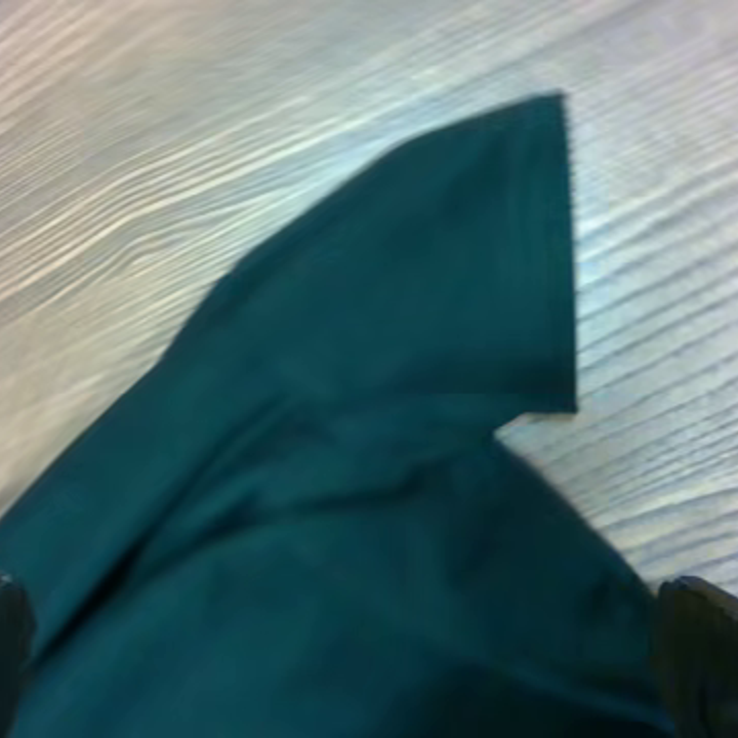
(1) Would the hand remain short of the dark fabric at 308,570 following a 23 cm forward move along its axis?
Options: No | Yes
Solution: No
(2) Is the dark fabric at 308,570 on the gripper's right or left side?
Options: left | right
Solution: left
